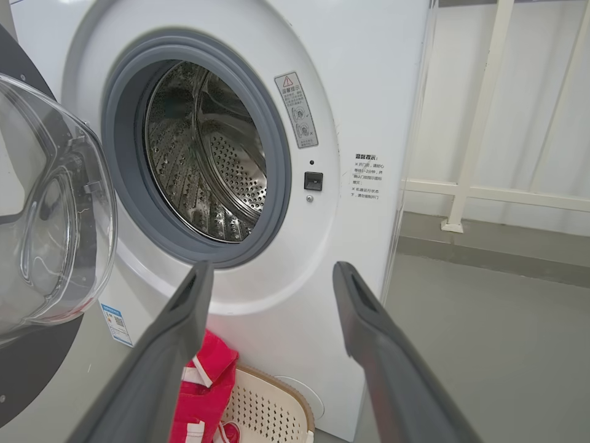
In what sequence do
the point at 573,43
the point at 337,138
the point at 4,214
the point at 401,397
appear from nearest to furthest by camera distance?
1. the point at 401,397
2. the point at 4,214
3. the point at 337,138
4. the point at 573,43

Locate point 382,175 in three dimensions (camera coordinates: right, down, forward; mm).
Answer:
(91, -48, 336)

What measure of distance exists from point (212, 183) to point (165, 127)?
20.8cm

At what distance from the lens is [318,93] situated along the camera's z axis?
1.122ft

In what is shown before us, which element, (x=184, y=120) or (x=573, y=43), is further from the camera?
(x=573, y=43)

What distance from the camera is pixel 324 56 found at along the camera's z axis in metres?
0.316

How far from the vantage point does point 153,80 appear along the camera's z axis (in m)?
0.487

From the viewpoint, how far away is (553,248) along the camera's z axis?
113.5cm

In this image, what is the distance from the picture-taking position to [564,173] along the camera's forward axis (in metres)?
1.197

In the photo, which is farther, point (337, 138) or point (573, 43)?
point (573, 43)

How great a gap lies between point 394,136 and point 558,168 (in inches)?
48.95

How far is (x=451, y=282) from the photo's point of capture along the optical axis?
1.054 meters

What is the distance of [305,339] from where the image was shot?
45.7 centimetres

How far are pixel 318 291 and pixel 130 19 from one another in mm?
446

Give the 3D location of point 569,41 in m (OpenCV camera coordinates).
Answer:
(0.900, -0.590, 1.075)

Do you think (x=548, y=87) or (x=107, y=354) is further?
(x=548, y=87)

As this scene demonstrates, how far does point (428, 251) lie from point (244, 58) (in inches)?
40.89

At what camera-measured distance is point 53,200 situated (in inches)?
11.68

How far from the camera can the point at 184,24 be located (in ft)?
1.219

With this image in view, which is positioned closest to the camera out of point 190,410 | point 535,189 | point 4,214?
point 4,214

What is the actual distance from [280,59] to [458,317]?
861 millimetres

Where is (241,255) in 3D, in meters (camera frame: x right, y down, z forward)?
(-0.086, 0.054, 0.467)

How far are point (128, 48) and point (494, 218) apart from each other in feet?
4.682
